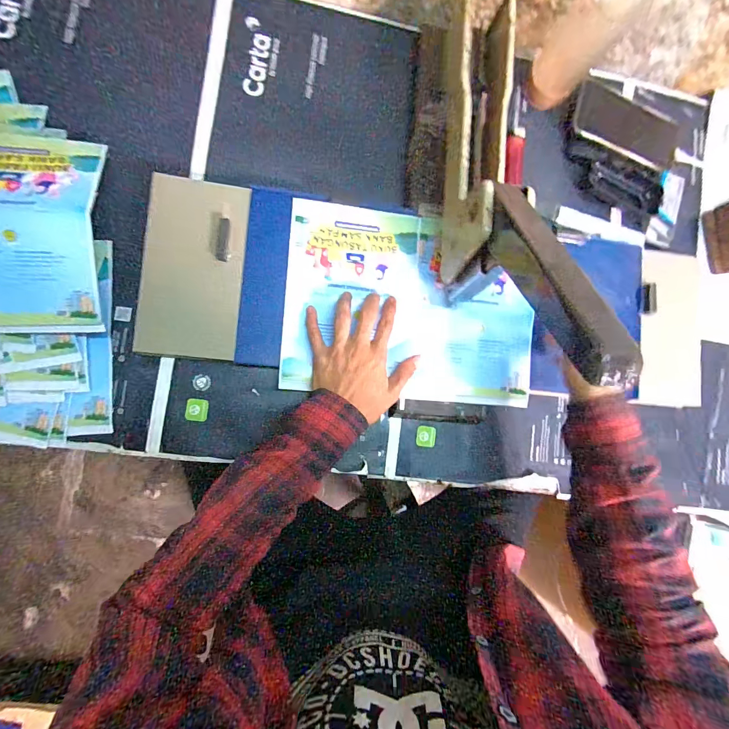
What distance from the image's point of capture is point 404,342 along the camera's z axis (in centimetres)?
44.2

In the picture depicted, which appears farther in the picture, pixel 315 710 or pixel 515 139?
pixel 515 139

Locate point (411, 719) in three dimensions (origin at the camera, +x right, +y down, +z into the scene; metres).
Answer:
(0.036, 0.275, 0.263)

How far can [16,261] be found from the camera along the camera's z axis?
1.128ft

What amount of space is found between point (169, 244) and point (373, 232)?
23.9 cm

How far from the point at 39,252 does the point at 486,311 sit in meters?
0.487

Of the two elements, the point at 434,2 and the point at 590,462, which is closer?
the point at 590,462

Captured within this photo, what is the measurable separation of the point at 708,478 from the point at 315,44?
801 mm

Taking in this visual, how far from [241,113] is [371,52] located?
7.46 inches

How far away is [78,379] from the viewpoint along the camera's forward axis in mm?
386

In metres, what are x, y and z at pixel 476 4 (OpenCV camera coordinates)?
(0.146, -0.470, 0.508)

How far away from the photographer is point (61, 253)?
1.148ft

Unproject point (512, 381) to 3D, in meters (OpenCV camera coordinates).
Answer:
(0.184, 0.023, 0.455)

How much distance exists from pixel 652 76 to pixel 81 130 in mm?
786

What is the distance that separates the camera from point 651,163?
1.792 ft

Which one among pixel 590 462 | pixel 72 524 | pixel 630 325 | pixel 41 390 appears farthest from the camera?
pixel 72 524

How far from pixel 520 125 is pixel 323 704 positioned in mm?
702

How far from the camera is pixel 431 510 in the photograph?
583mm

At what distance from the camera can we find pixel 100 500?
3.695 feet

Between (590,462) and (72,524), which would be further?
(72,524)

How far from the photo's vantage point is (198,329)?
461mm

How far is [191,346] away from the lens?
45.4 centimetres

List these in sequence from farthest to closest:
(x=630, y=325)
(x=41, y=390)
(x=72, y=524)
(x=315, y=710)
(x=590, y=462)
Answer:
1. (x=72, y=524)
2. (x=630, y=325)
3. (x=41, y=390)
4. (x=590, y=462)
5. (x=315, y=710)
